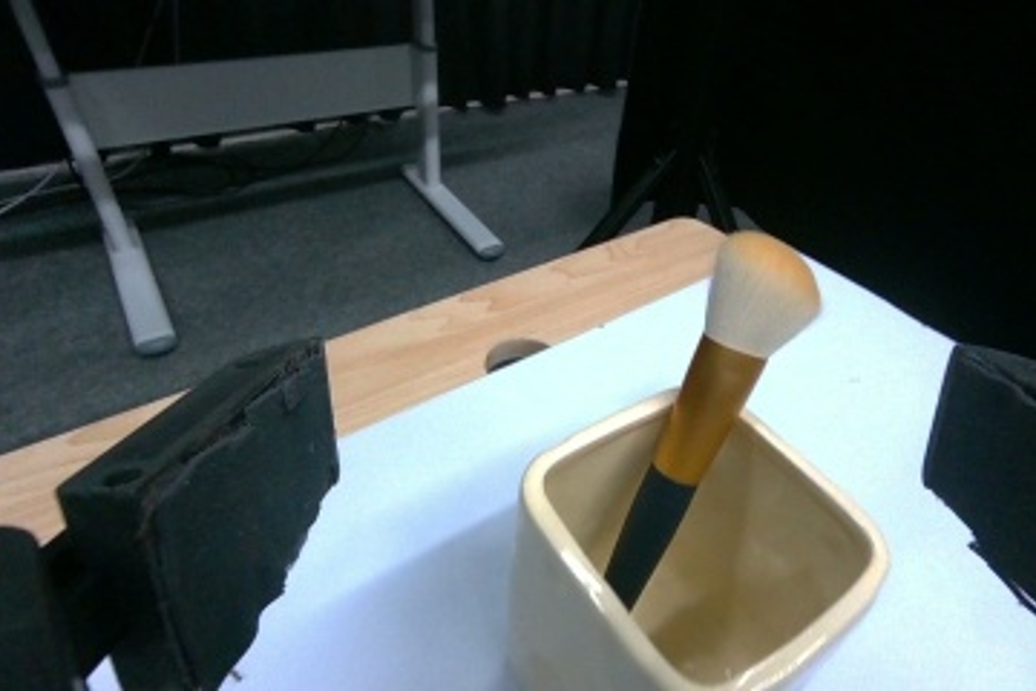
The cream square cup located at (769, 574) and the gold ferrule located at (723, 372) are 78 millimetres apart.
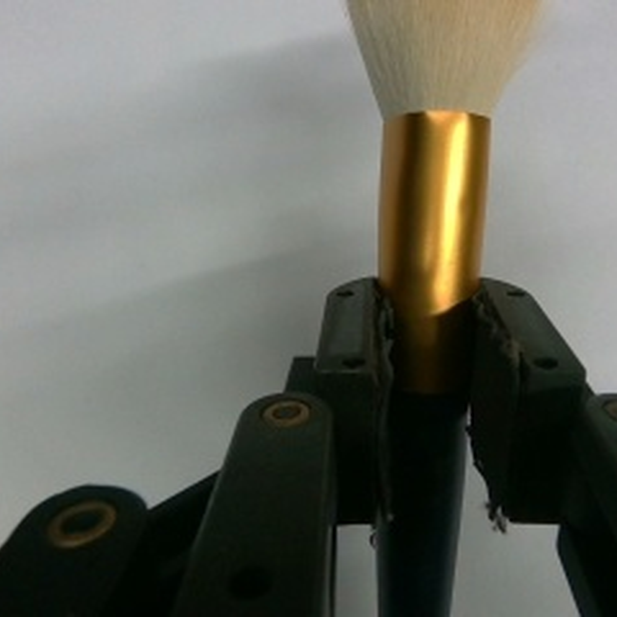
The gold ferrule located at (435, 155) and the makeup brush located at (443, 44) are 14 millimetres apart.
